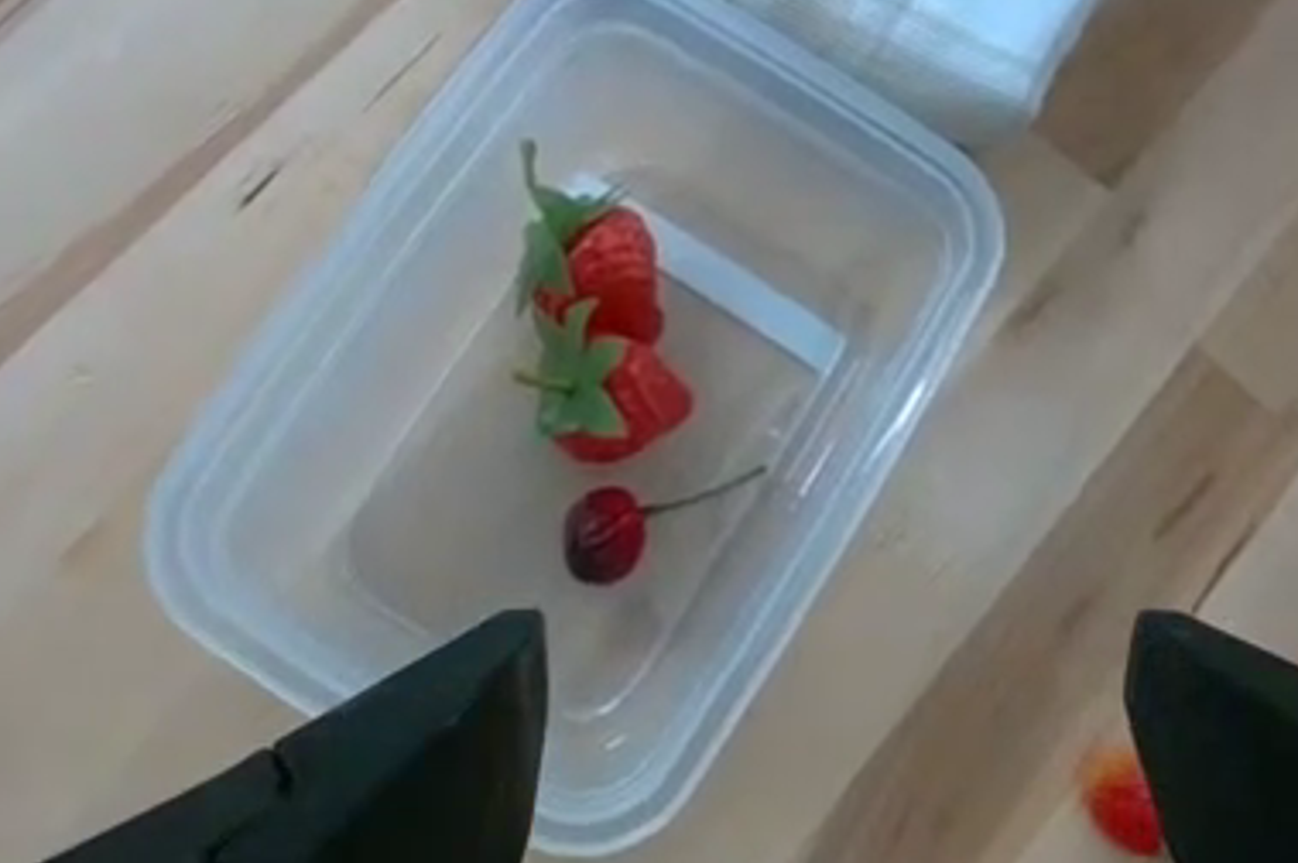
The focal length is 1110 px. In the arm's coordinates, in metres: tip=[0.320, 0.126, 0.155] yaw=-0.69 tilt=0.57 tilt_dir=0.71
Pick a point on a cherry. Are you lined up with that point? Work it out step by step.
Cherry: pixel (604, 522)
Spot straight below the gripper: (750, 692)
Offset right in the picture: about -0.032 m
Offset up in the picture: about 0.041 m
Picture right, in the arm's axes = (cos(yaw), sin(yaw)) = (cos(-0.69), sin(-0.69)) = (0.771, -0.637)
Picture up, in the arm's axes = (-sin(yaw), cos(yaw)) = (0.637, 0.771)
Move = offset right * picture right + offset up * picture up = -0.032 * (0.771, -0.637) + 0.041 * (0.637, 0.771) = (0.001, 0.052) m
Goal = tip + move = (0.320, 0.126) + (0.001, 0.052) = (0.321, 0.178) m
Distance to move = sqrt(0.001^2 + 0.052^2) = 0.052 m
Lined up (within 0.02 m)? 0.052 >= 0.02, so no
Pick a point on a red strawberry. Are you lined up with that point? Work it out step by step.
Red strawberry: pixel (1121, 803)
Spot straight below the gripper: (750, 692)
Offset right in the picture: about 0.096 m
Offset up in the picture: about -0.026 m
Picture right, in the arm's axes = (cos(yaw), sin(yaw)) = (cos(-0.69), sin(-0.69)) = (0.771, -0.637)
Picture up, in the arm's axes = (-sin(yaw), cos(yaw)) = (0.637, 0.771)
Move = offset right * picture right + offset up * picture up = 0.096 * (0.771, -0.637) + (-0.026) * (0.637, 0.771) = (0.057, -0.081) m
Goal = tip + move = (0.320, 0.126) + (0.057, -0.081) = (0.377, 0.045) m
Distance to move = sqrt(0.057^2 + (-0.081)^2) = 0.099 m
Lined up (within 0.02 m)? 0.099 >= 0.02, so no
